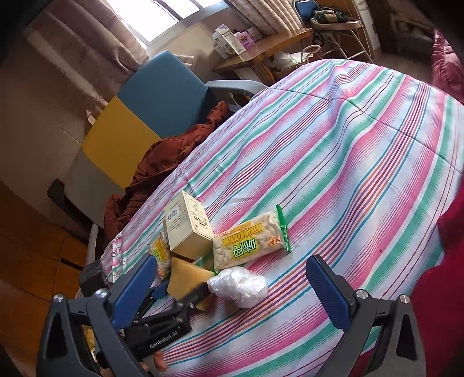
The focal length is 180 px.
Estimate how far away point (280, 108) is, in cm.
34.5
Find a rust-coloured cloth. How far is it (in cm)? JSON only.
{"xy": [168, 152], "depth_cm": 56.6}
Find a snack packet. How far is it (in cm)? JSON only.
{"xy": [260, 236], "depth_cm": 20.8}
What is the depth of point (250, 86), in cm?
53.5
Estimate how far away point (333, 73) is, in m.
0.294
